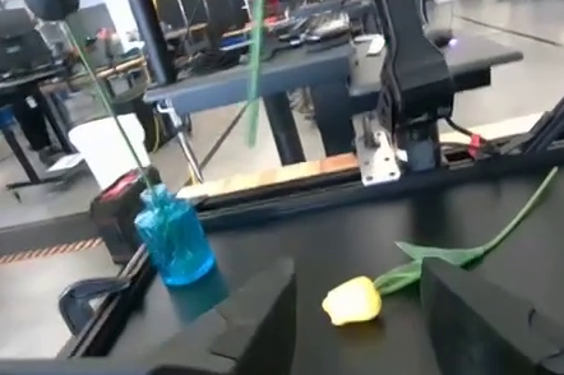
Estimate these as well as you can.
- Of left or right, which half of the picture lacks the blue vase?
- Right
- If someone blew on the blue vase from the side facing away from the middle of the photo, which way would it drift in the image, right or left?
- Right
